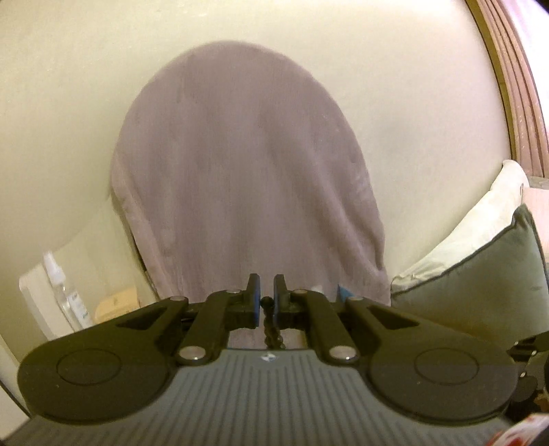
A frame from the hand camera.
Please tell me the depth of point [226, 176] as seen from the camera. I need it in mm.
348

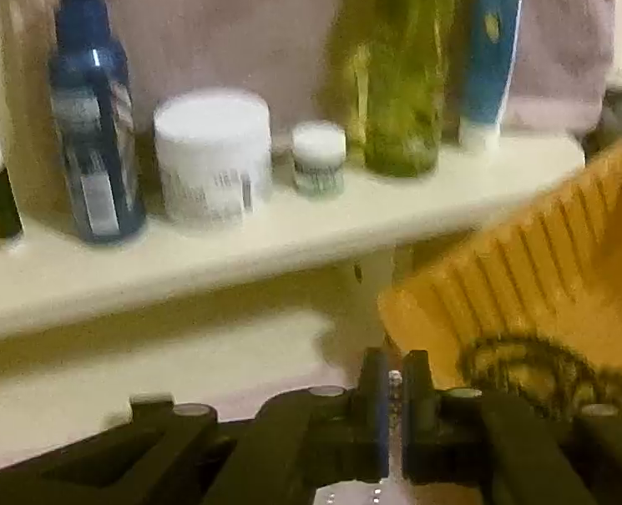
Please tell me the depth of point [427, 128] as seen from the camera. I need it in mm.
361

